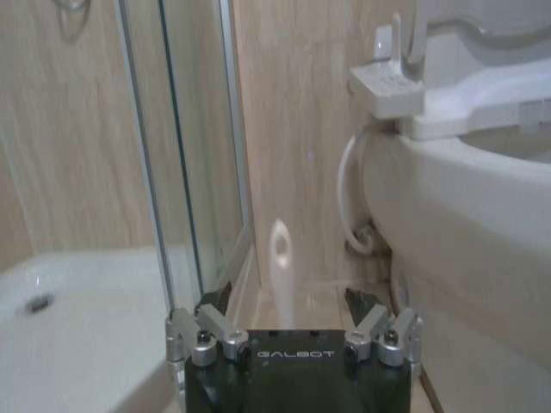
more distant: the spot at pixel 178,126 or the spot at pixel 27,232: spot at pixel 27,232
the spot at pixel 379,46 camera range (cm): 64.6
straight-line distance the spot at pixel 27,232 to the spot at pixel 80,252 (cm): 21.0
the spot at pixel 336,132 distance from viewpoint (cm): 83.4
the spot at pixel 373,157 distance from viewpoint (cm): 62.3
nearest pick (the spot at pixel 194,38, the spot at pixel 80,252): spot at pixel 194,38
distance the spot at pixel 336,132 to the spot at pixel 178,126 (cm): 45.7
